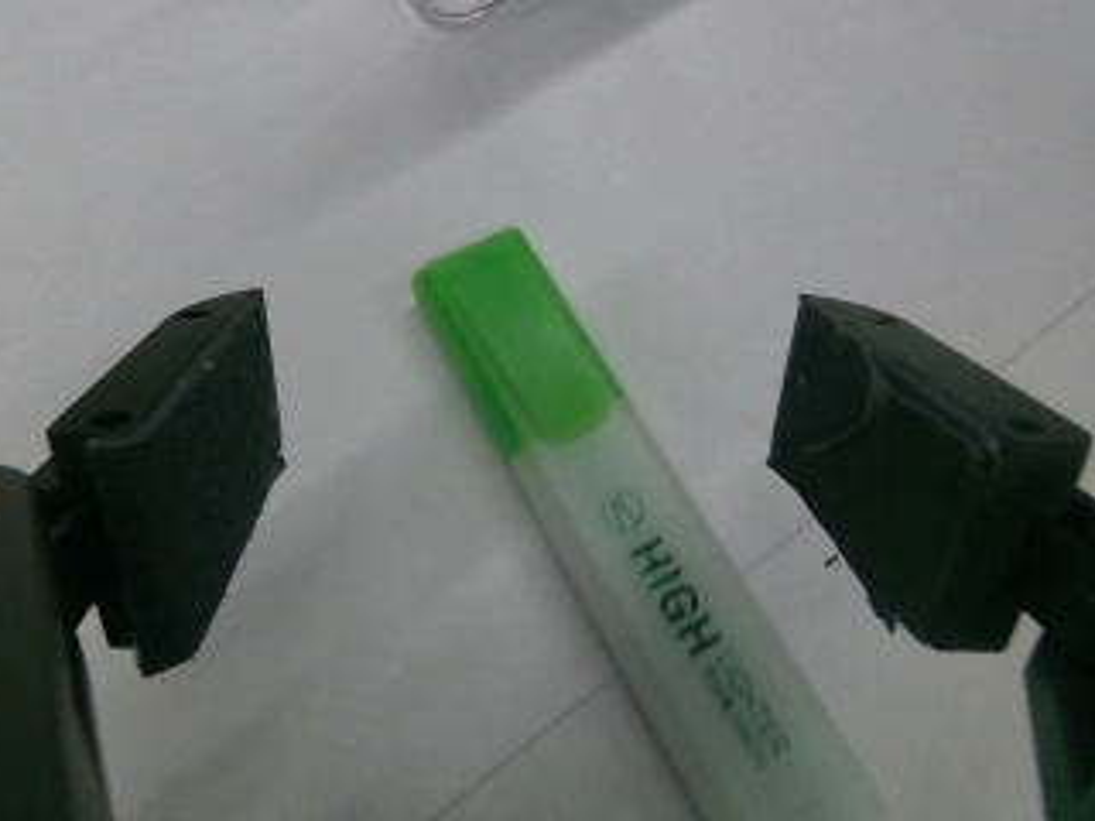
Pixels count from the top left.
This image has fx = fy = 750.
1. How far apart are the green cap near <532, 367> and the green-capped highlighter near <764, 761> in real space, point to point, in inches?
2.8
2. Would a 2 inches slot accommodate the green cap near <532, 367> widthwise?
Yes
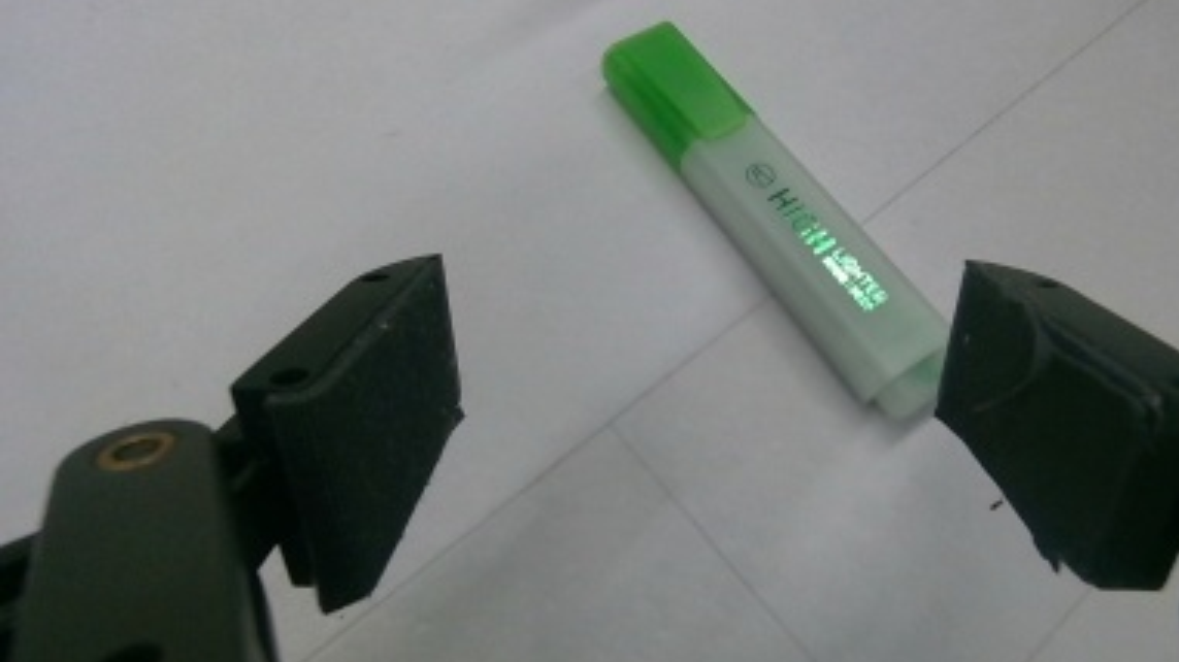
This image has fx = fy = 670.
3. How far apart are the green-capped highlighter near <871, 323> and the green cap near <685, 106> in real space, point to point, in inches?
2.8
